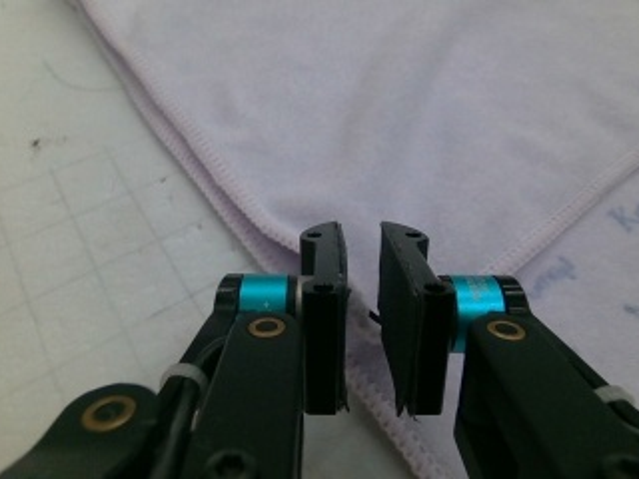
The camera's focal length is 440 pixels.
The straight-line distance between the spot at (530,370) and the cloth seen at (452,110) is 14.8 centimeters.
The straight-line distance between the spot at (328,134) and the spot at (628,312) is 11.8 centimeters.
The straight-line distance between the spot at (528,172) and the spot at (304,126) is 8.9 centimeters.
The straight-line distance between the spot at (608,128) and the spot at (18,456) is 23.4 centimeters.
